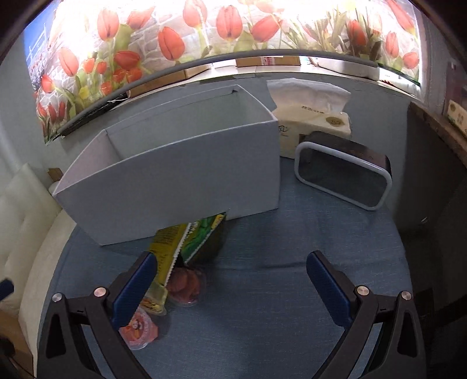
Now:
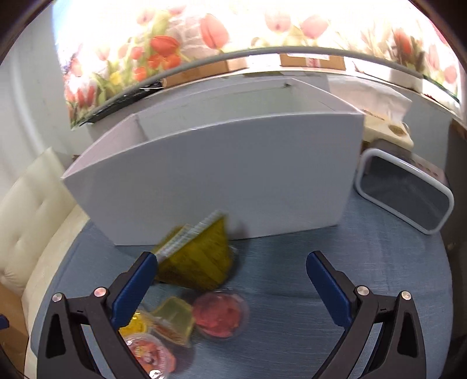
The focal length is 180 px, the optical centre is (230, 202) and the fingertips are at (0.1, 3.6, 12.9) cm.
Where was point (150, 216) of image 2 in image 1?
[126, 218]
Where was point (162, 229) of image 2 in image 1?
[139, 228]
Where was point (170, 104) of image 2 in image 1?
[135, 118]
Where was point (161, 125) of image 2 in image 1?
[129, 139]
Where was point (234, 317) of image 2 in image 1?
[196, 286]
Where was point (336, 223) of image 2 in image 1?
[275, 207]
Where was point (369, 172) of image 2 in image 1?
[310, 160]
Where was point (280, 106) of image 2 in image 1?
[229, 111]
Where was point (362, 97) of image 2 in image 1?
[301, 95]
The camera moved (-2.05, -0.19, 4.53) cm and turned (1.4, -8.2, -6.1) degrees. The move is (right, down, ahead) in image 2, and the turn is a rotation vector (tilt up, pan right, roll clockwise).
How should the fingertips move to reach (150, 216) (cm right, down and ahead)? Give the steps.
Same point in image 1: (126, 218)
Lens distortion: too large to triangulate
Depth ≈ 14.0 cm
Right of the camera ≈ -6.7 cm
Down from the camera ≈ 1.2 cm
Offset = (right, down, depth) - fingertips = (-6.7, 1.2, 14.0) - (0.1, 3.6, 12.9) = (-6.8, -2.4, 1.1) cm
Would closing now pinch that exact spot? no
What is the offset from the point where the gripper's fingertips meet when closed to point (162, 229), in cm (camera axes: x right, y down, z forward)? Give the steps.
Same point in image 1: (139, 228)
Lens distortion: too large to triangulate
Depth ≈ 15.1 cm
Right of the camera ≈ -6.0 cm
Down from the camera ≈ 2.4 cm
Offset = (right, down, depth) - fingertips = (-6.0, 2.4, 15.1) - (0.1, 3.6, 12.9) = (-6.1, -1.2, 2.2) cm
Would closing now pinch that exact spot? no
